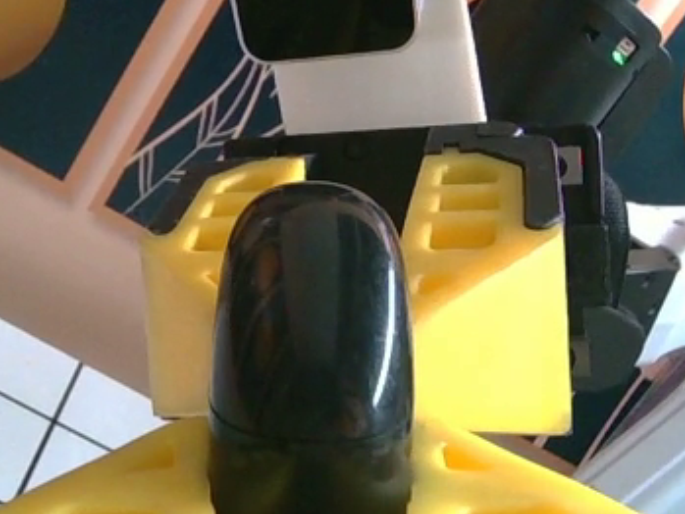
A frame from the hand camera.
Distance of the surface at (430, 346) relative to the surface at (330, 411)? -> 0.041 metres
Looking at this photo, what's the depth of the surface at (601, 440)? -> 0.820 metres
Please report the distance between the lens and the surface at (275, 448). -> 0.070 metres
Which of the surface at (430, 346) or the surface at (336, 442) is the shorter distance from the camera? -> The surface at (336, 442)
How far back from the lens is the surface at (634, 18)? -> 0.237 metres
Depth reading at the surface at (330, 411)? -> 0.071 metres
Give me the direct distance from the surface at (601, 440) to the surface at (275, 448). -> 0.813 metres
